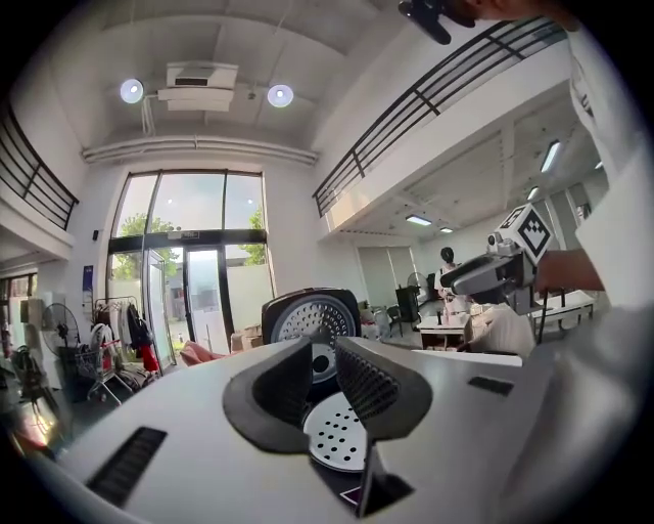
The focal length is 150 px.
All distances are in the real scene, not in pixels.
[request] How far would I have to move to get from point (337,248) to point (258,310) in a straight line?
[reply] around 8.1 ft
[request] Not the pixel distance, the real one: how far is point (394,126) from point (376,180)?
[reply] around 3.5 ft
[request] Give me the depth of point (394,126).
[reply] around 6.3 ft
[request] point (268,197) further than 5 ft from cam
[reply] yep
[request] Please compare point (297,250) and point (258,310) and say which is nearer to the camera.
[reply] point (258,310)
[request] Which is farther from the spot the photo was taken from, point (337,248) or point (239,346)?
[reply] point (337,248)
